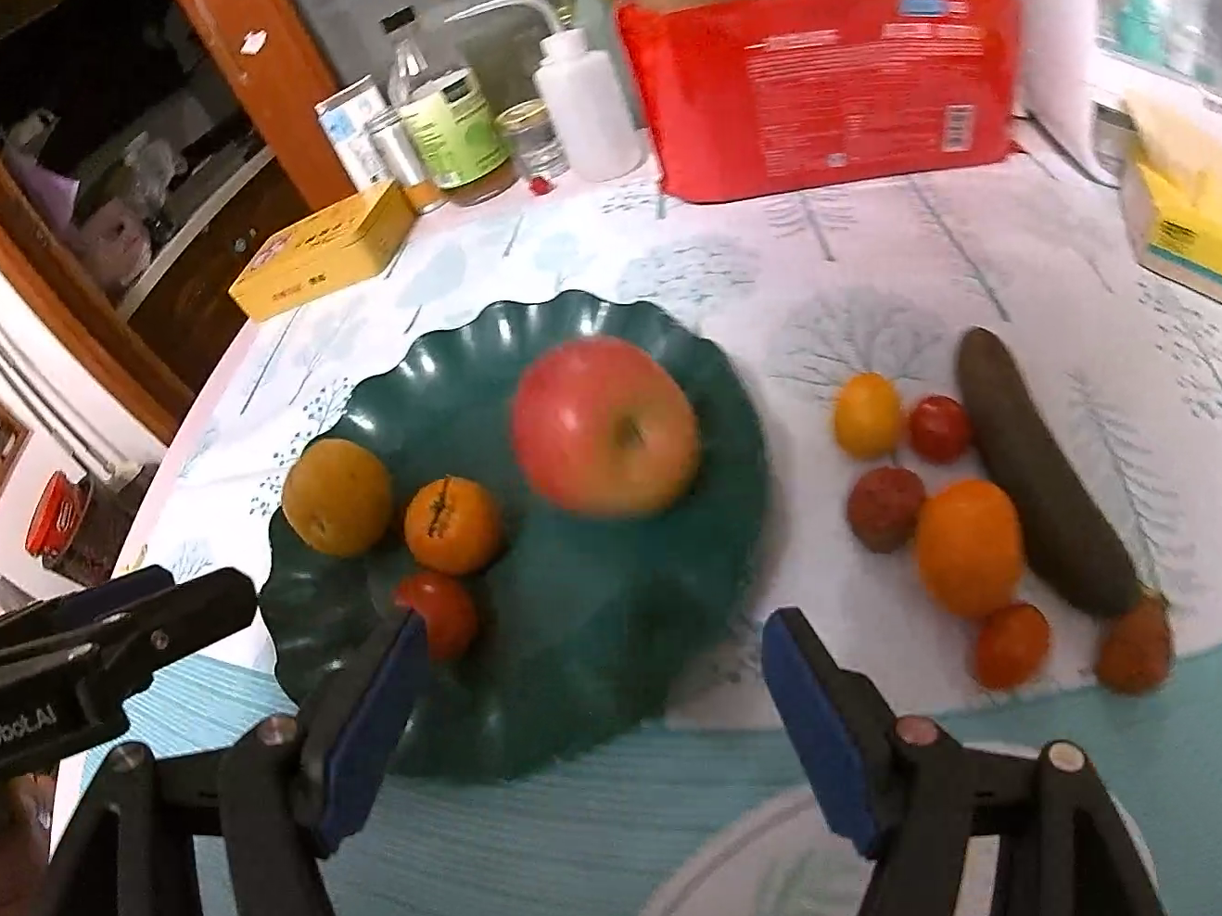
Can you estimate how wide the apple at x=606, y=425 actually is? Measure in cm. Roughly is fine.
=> The width of the apple at x=606, y=425 is 7cm.
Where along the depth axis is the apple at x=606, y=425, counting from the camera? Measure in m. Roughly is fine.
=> In camera coordinates, the apple at x=606, y=425 has a depth of 0.19m.
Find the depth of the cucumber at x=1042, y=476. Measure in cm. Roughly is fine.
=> The z-distance from the camera to the cucumber at x=1042, y=476 is 16cm.
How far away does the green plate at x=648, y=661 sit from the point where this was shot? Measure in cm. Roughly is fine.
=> From where the picture was taken, the green plate at x=648, y=661 is about 18cm away.
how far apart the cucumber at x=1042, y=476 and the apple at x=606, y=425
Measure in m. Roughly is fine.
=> Measured point to point, the cucumber at x=1042, y=476 and the apple at x=606, y=425 are 0.16m apart.
